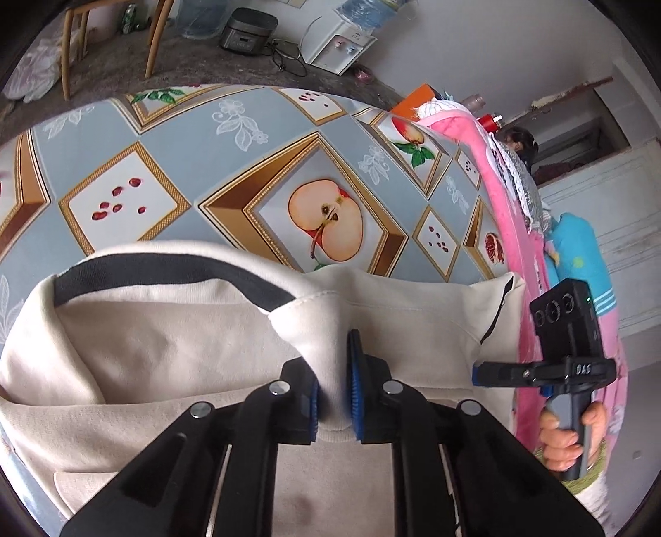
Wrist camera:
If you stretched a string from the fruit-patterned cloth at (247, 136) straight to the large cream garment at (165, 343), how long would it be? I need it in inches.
5.5 in
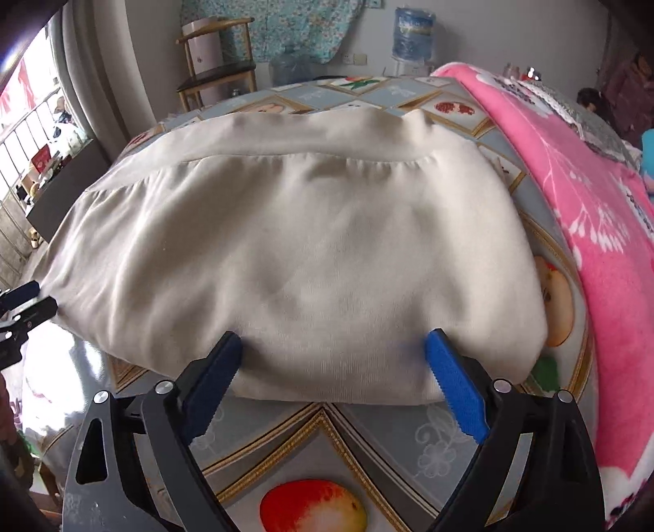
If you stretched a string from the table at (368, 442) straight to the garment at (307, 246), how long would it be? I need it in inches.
4.1 in
